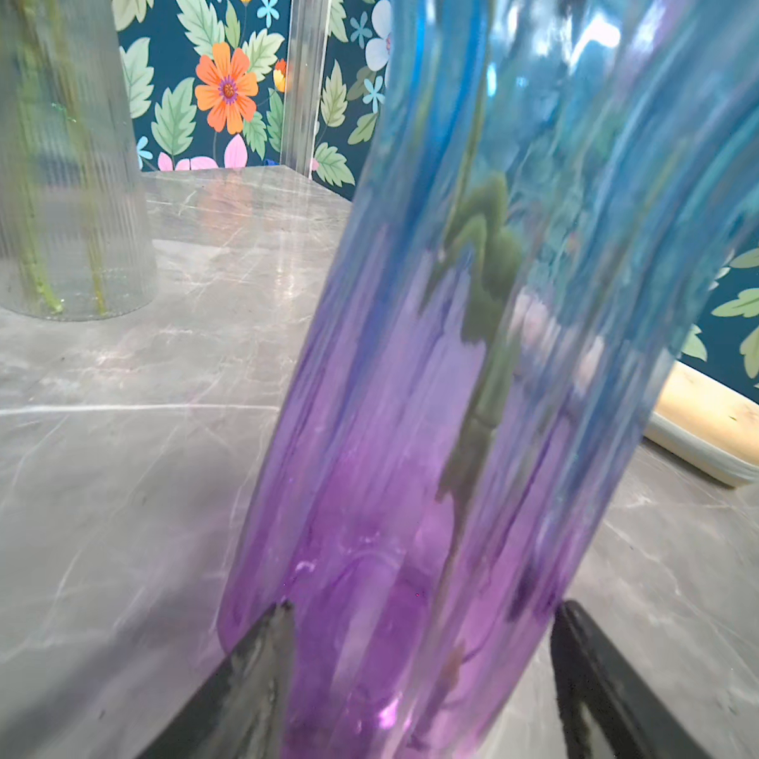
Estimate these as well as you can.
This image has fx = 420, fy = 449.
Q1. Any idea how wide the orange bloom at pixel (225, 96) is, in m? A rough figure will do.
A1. 0.07

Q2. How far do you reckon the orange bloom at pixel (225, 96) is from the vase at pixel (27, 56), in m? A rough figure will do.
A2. 0.36

